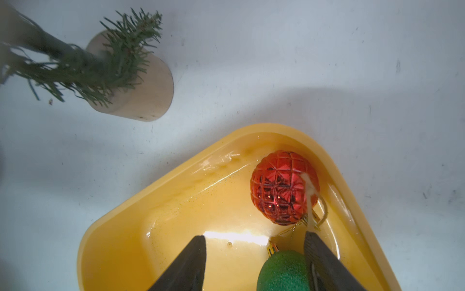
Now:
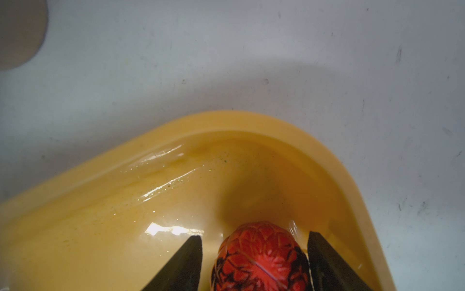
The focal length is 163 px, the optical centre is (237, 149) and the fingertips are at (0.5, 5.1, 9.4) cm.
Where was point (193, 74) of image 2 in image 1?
[243, 107]
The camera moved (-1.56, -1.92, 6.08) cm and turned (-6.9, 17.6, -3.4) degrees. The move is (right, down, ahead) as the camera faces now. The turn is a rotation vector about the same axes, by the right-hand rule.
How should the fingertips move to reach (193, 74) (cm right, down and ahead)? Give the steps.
Match in image 1: (243, 107)
Lens distortion: small
Corrected for the turn = (243, 107) rotated by (6.9, -17.6, 3.4) degrees = (194, 82)
Parallax in y = 82 - 74 = 8 px, too small to triangulate
Depth ≈ 11.2 cm
Right of the camera ≈ -3.0 cm
Down from the camera ≈ -4.8 cm
Offset = (right, down, depth) - fingertips = (-3.0, -4.8, 11.2) - (0.5, 5.1, 9.4) = (-3.5, -9.9, 1.8) cm
Is that point where the fingertips would close? no
